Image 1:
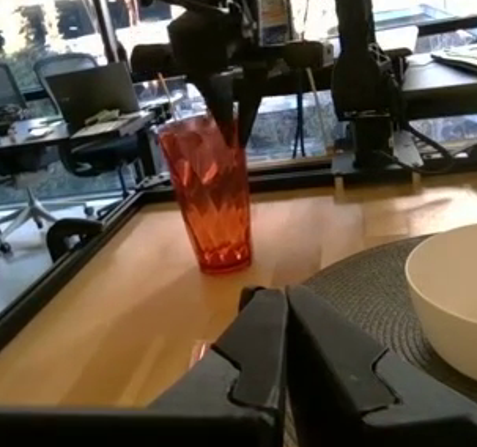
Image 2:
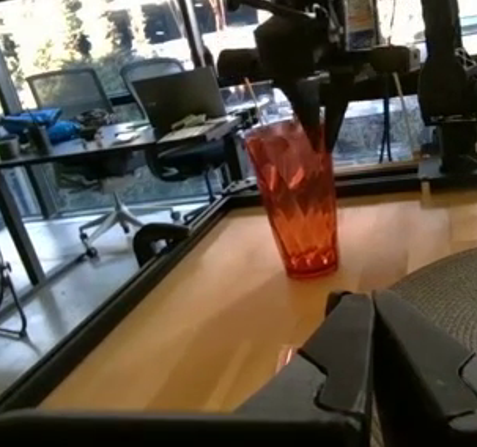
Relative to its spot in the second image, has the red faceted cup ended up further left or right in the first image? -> left
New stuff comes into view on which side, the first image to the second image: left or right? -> left
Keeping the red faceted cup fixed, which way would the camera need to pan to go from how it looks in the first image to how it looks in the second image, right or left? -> left
